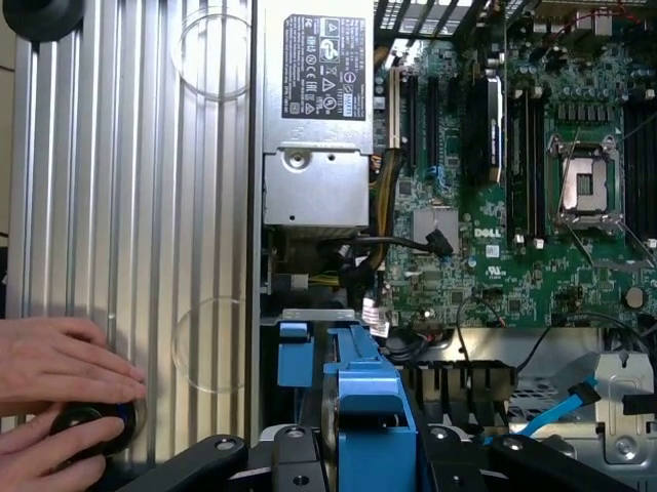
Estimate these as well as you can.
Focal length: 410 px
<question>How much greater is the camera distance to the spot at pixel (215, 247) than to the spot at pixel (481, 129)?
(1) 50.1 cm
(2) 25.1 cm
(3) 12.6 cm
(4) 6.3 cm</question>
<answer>4</answer>
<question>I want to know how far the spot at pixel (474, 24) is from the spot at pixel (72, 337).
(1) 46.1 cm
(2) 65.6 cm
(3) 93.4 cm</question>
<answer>1</answer>
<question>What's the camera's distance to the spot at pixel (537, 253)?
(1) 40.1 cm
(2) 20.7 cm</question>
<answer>1</answer>
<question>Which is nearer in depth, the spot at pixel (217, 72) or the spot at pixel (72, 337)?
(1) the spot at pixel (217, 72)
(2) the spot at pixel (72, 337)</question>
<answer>2</answer>
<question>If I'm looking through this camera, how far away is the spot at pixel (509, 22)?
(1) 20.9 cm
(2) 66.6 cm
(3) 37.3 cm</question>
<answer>3</answer>
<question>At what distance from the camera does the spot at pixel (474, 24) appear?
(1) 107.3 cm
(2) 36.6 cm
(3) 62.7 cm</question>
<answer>2</answer>
